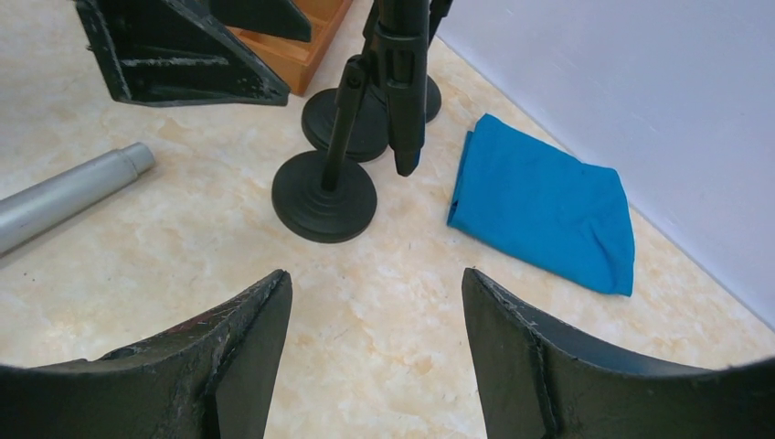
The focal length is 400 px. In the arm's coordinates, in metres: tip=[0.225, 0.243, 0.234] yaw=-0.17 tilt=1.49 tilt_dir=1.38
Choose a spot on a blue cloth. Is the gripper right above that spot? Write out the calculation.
Blue cloth: pixel (539, 203)
Going straight down, the gripper lands at: (299, 398)
Error right in the image ≈ 0.268 m
Error up in the image ≈ 0.242 m
Image right, in the arm's axes = (cos(yaw), sin(yaw)) = (cos(-0.17), sin(-0.17)) = (0.986, -0.169)
Image up, in the arm's axes = (-sin(yaw), cos(yaw)) = (0.169, 0.986)
Move = error right × image right + error up × image up = 0.268 × (0.986, -0.169) + 0.242 × (0.169, 0.986) = (0.305, 0.193) m
Target = tip + move = (0.225, 0.243) + (0.305, 0.193) = (0.530, 0.436) m
Length of the move = √(0.305² + 0.193²) = 0.361 m
Lined up (within 0.02 m)? 0.361 ≥ 0.02, so no
